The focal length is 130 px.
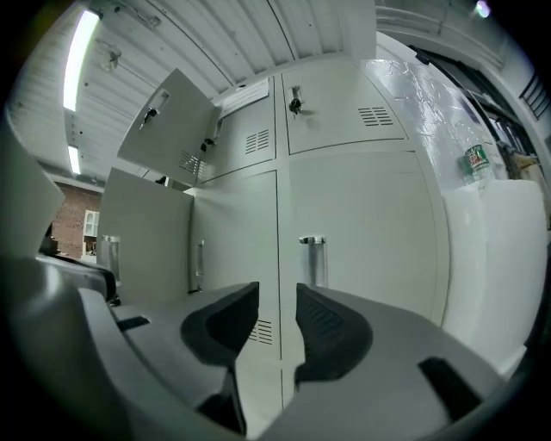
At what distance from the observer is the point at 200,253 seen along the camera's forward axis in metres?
0.32

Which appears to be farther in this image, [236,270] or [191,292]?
[191,292]

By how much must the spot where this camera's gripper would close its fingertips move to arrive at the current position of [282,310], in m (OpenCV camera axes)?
(0.016, 0.116, 0.114)

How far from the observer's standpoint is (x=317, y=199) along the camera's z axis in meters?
0.23

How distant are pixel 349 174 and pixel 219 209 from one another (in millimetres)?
300

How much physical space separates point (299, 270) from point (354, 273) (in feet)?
0.30

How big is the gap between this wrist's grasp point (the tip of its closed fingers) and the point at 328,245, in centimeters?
13.4

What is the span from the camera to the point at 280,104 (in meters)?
0.30

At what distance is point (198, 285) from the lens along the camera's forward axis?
30.6 centimetres

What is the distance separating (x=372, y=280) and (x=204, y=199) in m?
0.43

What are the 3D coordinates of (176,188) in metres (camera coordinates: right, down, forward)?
(-0.498, -0.164, 0.532)

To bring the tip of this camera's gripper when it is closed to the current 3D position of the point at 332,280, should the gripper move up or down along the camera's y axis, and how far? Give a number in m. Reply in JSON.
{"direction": "down", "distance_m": 0.042}

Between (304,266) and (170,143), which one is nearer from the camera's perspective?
(304,266)

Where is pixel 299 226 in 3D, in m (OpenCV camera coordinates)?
(0.038, 0.010, 0.232)

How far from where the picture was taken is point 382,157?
7.47 inches

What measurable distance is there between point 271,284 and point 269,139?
32.8cm

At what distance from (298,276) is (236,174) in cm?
27.6

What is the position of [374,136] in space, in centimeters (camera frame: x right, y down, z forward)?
(19.5, -17.1, 19.9)

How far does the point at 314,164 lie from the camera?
0.24m

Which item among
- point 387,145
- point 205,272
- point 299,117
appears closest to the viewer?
point 387,145

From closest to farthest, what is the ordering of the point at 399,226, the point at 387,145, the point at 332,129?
1. the point at 399,226
2. the point at 387,145
3. the point at 332,129

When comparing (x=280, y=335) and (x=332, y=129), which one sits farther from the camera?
(x=332, y=129)

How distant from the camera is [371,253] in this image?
0.18 metres

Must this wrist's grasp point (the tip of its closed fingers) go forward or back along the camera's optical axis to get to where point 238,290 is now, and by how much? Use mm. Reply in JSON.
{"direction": "back", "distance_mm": 22}

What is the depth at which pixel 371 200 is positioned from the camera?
191 millimetres

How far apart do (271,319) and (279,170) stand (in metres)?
0.31

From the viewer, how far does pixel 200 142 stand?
0.39 metres
